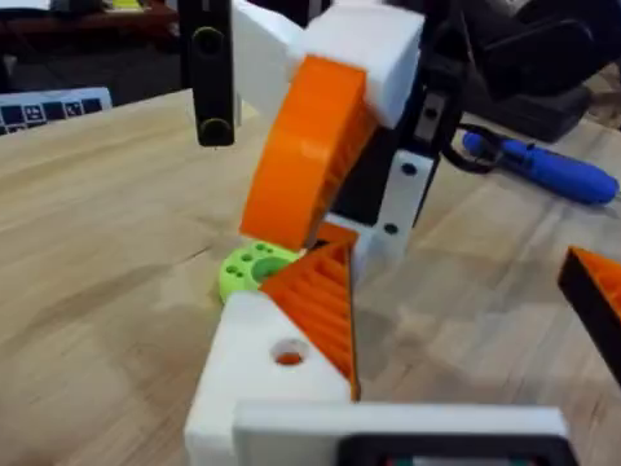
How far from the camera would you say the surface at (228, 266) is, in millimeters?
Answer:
395 millimeters
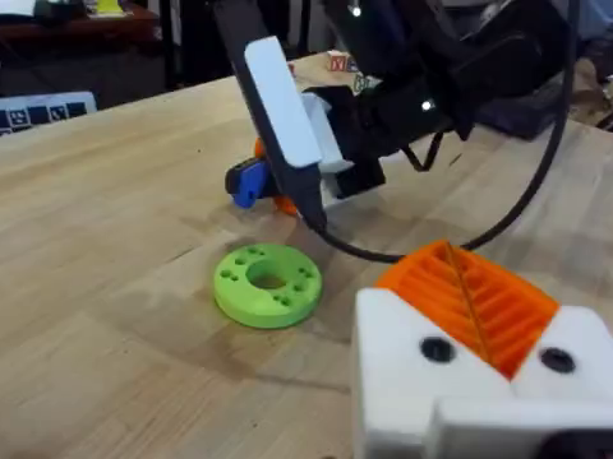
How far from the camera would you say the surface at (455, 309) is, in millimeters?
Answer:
135 millimeters
